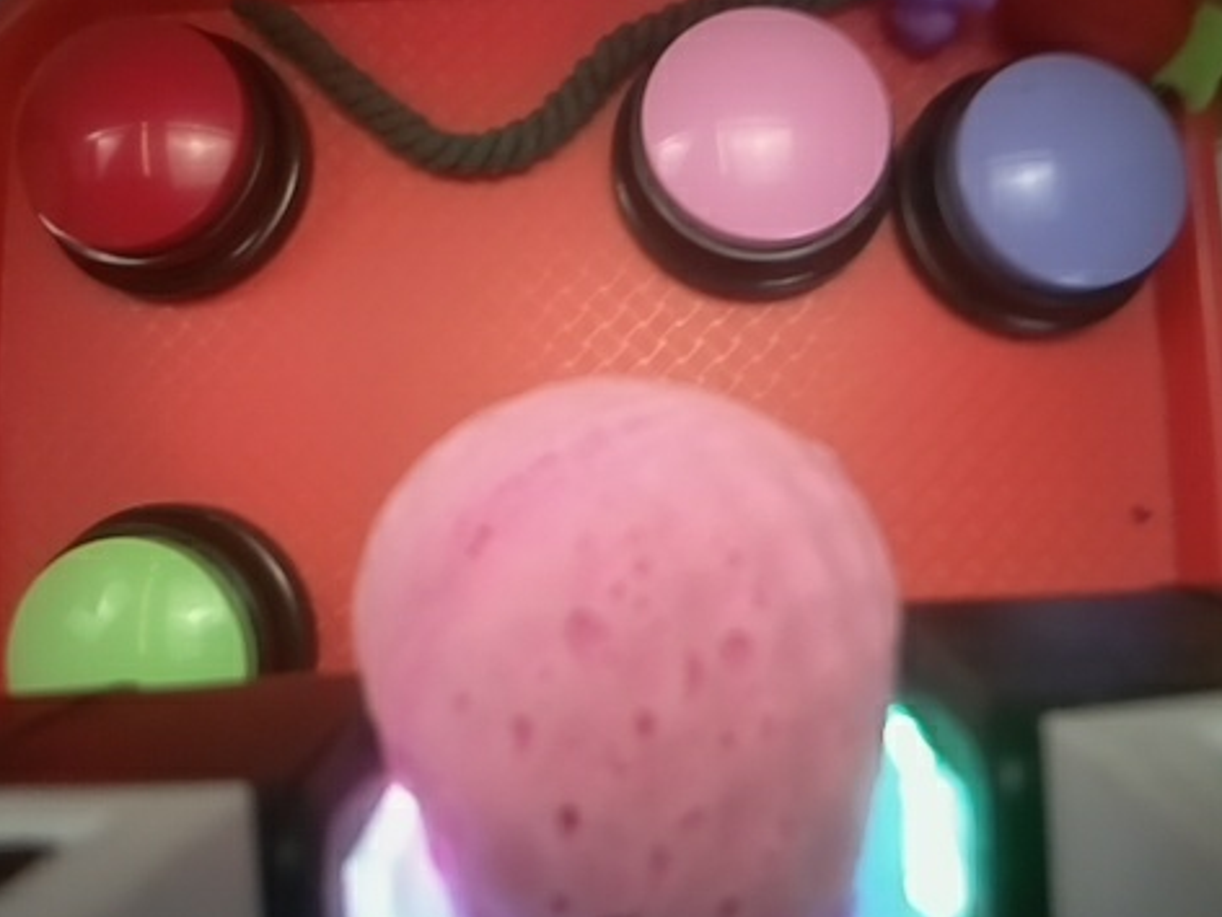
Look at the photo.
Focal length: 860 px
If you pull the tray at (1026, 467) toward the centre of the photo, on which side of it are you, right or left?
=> left
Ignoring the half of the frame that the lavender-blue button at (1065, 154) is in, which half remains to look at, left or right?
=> left
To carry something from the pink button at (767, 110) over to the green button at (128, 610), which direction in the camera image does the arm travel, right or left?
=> left
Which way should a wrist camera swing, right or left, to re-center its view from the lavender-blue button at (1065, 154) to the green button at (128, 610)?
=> left
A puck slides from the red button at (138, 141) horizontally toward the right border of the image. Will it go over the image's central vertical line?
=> yes
